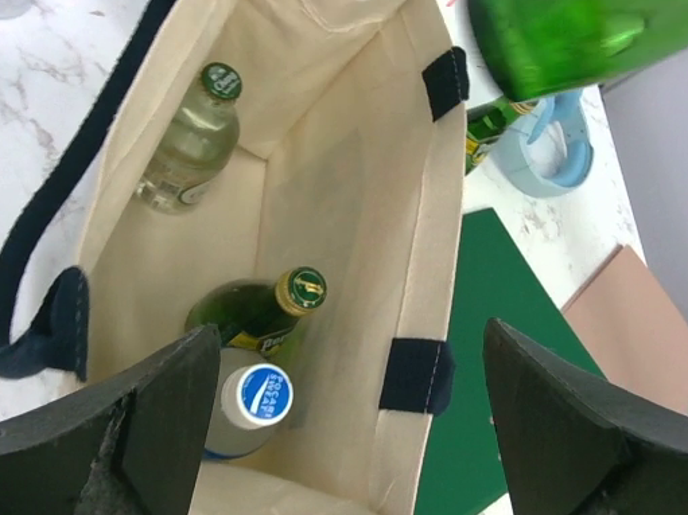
Left or right: which way must the jaws travel to line up with the green bottle @ <567, 15>?
Right
How far does the blue label sit to either side of the jaws? I need it in cm.
Left: 4 centimeters
How far is it, along the gripper's heading, from the fingertips to the Chang bottle @ <195, 147>? I need it in cm.
22 centimeters
Estimate the straight-line distance from the gripper tips to the bag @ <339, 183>. I need it in cm.
28 centimeters
Which way to the Chang bottle @ <195, 147> from the tool tip, left or right?
Left
How much more must the gripper move forward for its fingers to be level with the blue label? I need it in cm.
4 centimeters
How far past the fingertips, in the pointing direction, is the green bottle @ <567, 15>? I need it in cm.
10 centimeters
